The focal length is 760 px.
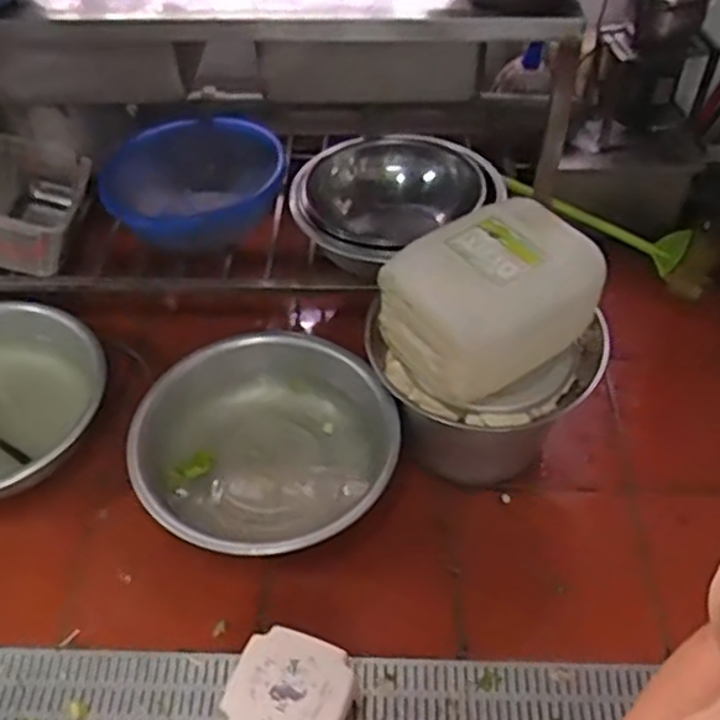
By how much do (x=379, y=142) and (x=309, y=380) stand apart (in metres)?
0.633

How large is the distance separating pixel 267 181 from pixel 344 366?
605mm

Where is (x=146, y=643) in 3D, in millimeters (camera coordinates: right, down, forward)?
(-438, 582, 1500)

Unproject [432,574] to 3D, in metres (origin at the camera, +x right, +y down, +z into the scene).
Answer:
(0.160, 0.480, 1.649)

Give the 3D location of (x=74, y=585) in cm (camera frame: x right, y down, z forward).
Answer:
(-60.9, 48.3, 157.2)

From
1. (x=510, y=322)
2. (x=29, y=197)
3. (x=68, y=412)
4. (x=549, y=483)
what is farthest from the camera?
(x=29, y=197)

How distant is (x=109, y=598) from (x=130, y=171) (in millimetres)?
1150

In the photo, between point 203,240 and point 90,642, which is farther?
point 203,240

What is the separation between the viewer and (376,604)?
5.366 feet

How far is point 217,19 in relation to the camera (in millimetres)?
1484

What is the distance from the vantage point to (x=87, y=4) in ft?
5.277

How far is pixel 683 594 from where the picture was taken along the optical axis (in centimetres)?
147.6

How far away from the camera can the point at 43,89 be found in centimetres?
185.5

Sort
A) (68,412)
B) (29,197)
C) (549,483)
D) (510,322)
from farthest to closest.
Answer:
(29,197) > (68,412) > (549,483) > (510,322)

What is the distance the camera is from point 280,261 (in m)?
2.105

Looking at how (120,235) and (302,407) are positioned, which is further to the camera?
(120,235)

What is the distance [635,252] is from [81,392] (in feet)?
4.934

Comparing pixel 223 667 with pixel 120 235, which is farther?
pixel 120 235

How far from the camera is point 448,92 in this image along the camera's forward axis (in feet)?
5.735

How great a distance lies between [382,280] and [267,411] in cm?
48.6

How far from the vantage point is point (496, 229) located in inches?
57.67

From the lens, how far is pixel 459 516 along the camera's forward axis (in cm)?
166.9

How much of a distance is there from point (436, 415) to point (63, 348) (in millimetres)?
995
